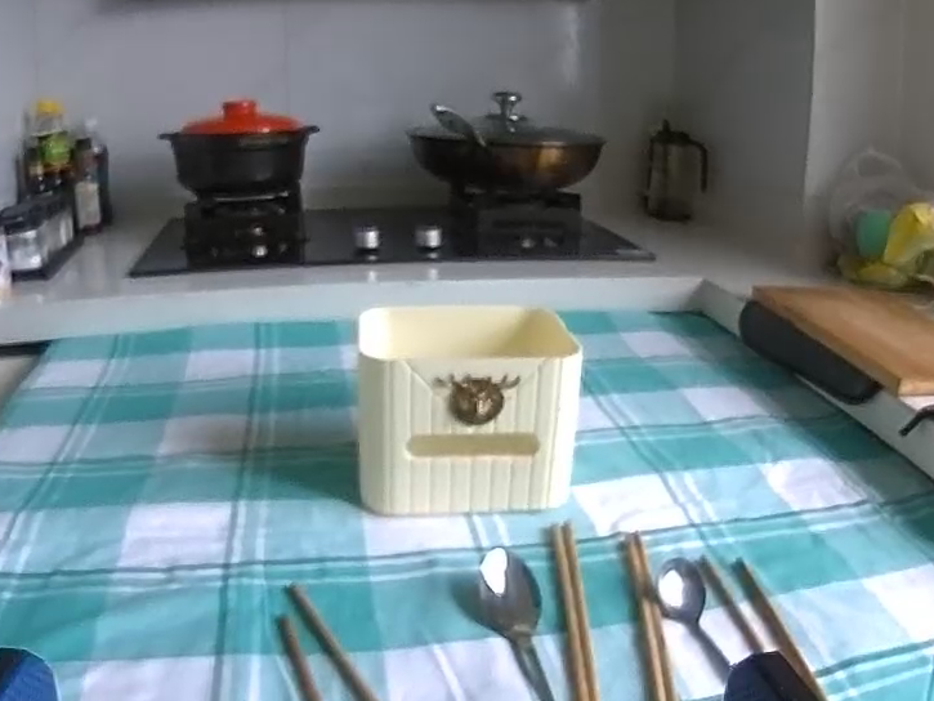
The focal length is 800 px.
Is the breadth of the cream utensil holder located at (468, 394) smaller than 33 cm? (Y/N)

Y

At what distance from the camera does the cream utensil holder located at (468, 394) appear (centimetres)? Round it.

56 cm

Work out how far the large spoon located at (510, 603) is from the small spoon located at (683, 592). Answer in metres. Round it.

0.12 m

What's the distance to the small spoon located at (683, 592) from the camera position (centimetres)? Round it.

48 cm

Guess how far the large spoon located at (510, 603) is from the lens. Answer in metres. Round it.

0.48 m

